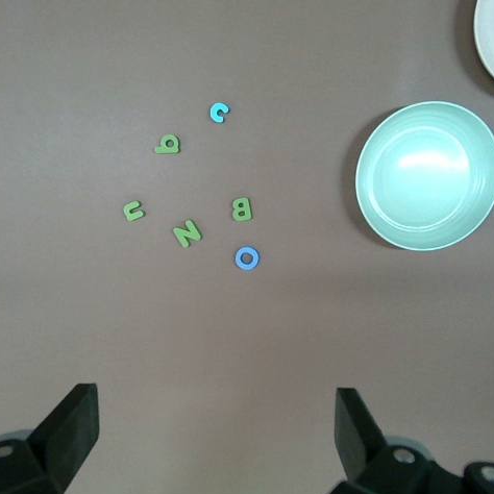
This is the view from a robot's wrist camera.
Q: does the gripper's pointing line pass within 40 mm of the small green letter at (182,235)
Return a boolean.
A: false
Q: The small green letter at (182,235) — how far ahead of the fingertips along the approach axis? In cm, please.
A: 41.8 cm
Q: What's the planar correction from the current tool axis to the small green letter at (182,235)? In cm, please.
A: left by 7.6 cm, up by 5.4 cm
